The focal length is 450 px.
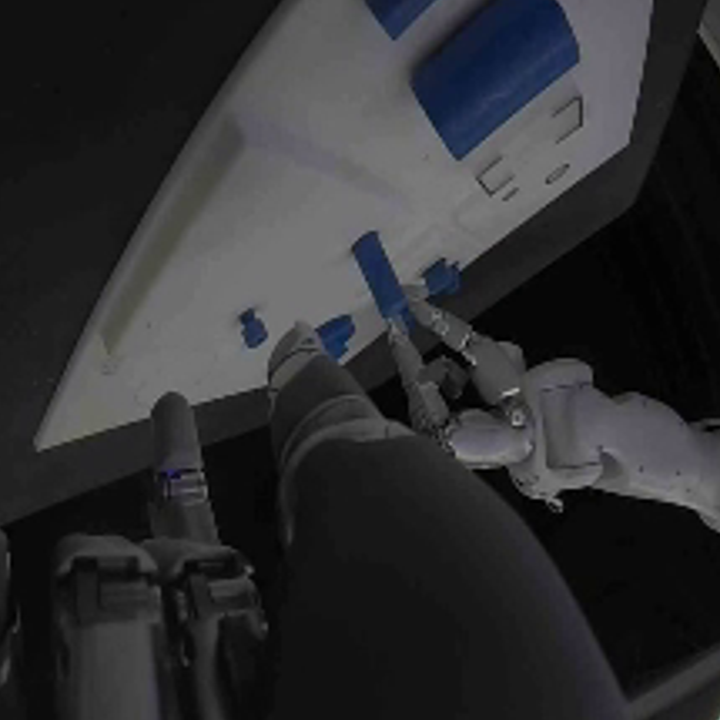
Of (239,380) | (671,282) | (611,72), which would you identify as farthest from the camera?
(671,282)

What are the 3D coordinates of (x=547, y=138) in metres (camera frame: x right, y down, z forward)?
(0.102, -0.098, 0.232)

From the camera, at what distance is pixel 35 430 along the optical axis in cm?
21.2

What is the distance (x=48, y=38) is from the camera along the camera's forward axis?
0.078 metres

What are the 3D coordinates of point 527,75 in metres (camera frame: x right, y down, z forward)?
(0.057, -0.078, 0.143)

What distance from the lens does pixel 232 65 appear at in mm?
120

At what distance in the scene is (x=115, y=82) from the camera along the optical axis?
99mm

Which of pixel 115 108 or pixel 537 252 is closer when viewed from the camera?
pixel 115 108

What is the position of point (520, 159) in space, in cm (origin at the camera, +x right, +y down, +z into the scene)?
(8.9, -9.1, 24.2)

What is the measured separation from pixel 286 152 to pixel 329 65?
3.1 cm

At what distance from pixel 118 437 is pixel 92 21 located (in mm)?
277

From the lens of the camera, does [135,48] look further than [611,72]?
No

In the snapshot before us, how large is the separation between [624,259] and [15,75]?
1543 mm

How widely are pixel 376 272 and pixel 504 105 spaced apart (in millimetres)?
101

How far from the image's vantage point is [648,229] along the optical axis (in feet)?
4.194

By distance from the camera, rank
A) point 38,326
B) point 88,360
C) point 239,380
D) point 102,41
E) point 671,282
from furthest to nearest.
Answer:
point 671,282
point 239,380
point 88,360
point 38,326
point 102,41

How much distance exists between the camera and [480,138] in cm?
16.1

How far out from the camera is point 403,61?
0.154 m

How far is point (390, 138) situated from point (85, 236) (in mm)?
126

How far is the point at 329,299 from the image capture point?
32.5 cm

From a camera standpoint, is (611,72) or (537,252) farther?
(537,252)

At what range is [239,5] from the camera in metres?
0.103
